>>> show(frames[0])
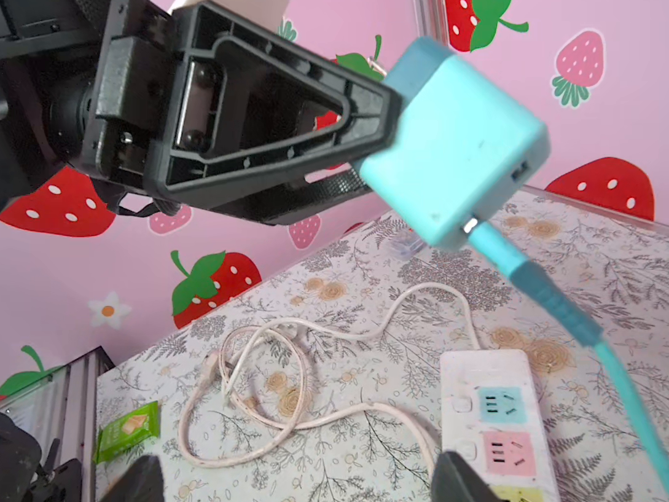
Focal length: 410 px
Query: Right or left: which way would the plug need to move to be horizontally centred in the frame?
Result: left
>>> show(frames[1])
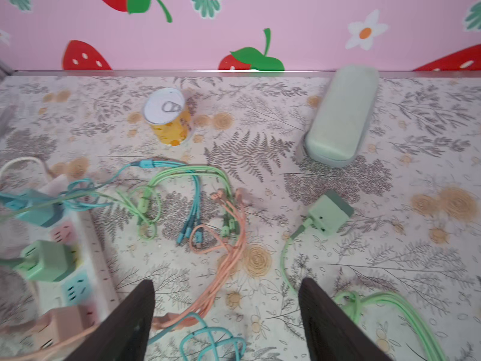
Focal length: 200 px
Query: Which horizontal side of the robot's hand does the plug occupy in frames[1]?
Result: right
